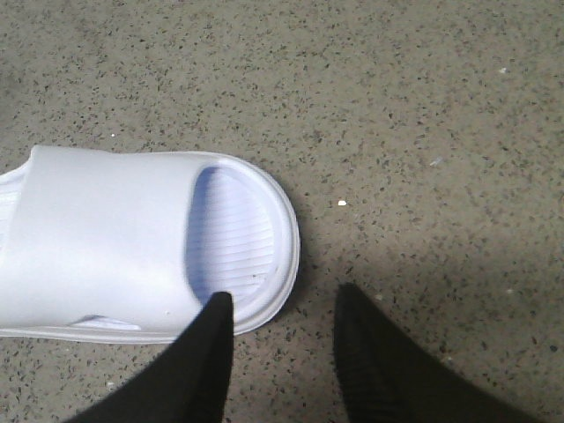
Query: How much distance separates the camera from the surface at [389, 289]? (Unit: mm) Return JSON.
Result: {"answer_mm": 208}
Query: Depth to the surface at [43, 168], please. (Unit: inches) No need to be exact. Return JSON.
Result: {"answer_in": 8}
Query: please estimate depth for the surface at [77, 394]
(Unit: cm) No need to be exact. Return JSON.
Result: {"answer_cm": 21}
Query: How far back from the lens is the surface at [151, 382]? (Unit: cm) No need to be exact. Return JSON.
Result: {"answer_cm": 7}
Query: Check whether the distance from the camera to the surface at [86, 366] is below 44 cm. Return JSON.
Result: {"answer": true}
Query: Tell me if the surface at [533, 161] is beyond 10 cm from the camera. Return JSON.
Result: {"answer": true}
